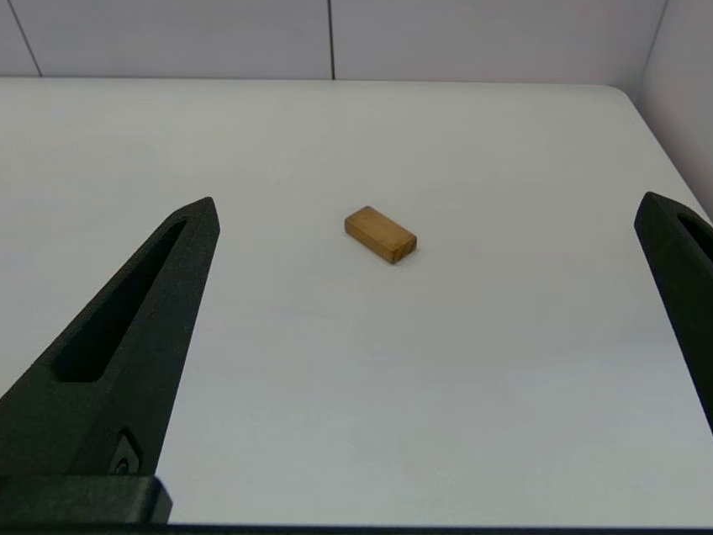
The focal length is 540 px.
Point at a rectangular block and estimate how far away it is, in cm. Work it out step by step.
Pixel: (372, 229)
Endpoints: (351, 215), (409, 253)
Size in the image = √((409 − 351)² + (253 − 215)²) = 69 px
Actual size ≈ 6.0 cm
Depth = focal length × actual size / size in the image = 540 × 6.0 / 69 = 47.0 cm
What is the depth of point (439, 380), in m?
0.35
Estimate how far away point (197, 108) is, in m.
0.65
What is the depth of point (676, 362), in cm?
35.8
